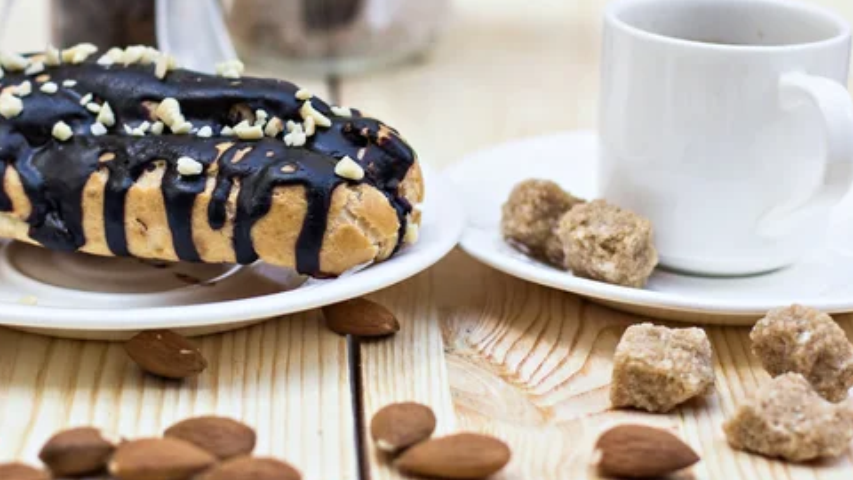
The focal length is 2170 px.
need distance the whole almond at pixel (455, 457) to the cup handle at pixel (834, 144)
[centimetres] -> 11.9 cm
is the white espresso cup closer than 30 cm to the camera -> no
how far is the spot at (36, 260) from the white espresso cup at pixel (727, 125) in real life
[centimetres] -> 16.2 cm
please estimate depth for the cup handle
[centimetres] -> 47.5 cm
